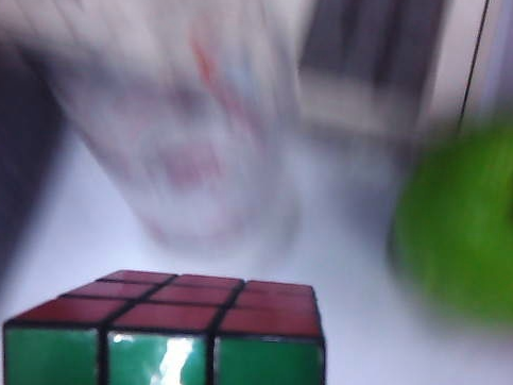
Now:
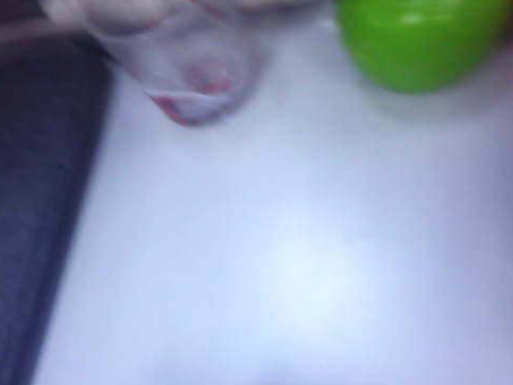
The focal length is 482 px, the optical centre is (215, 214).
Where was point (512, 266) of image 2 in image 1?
out of view
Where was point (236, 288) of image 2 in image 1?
out of view
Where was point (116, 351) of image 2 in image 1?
out of view
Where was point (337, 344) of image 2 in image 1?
out of view
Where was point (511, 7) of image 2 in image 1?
out of view
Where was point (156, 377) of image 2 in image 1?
out of view
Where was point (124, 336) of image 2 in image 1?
out of view
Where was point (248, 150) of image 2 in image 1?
hidden
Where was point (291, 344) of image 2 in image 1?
out of view
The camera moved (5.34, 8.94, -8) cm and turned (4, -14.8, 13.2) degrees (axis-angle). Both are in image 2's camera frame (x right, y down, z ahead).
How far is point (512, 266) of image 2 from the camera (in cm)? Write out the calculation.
Same point in image 1: out of view, so can't triangulate
Estimated depth ≈ 22.1 cm
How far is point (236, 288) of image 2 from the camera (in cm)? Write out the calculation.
Same point in image 1: out of view, so can't triangulate
Estimated depth ≈ 26.5 cm
